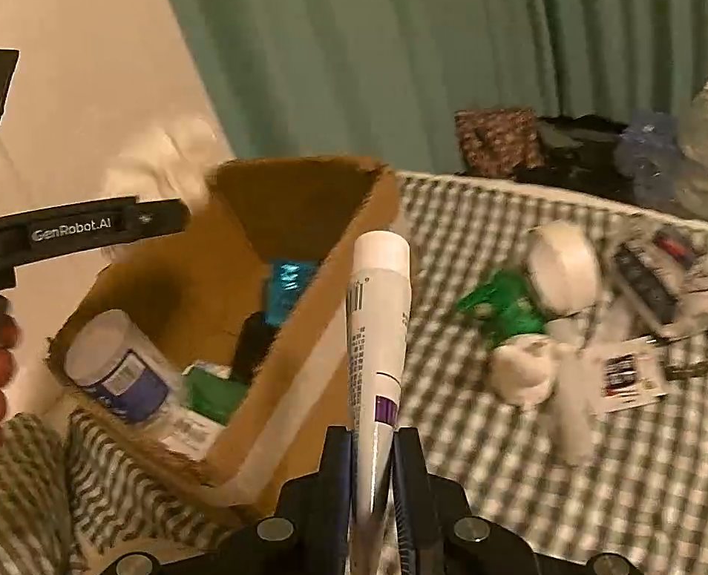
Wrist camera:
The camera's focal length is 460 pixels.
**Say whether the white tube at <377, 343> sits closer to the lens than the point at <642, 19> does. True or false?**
true

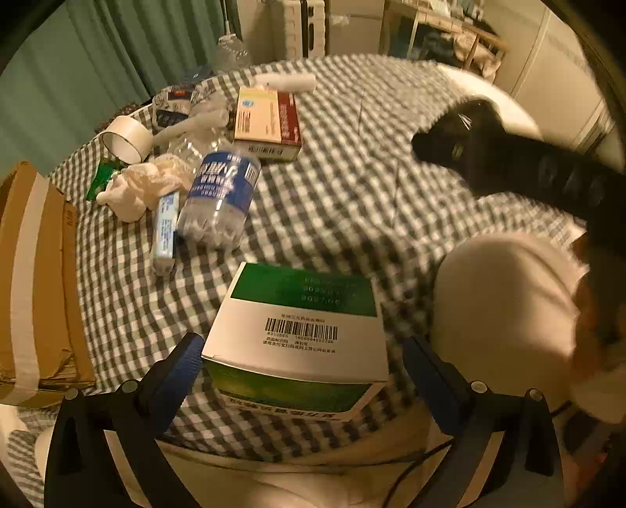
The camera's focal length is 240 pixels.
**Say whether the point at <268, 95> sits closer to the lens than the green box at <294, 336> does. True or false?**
false

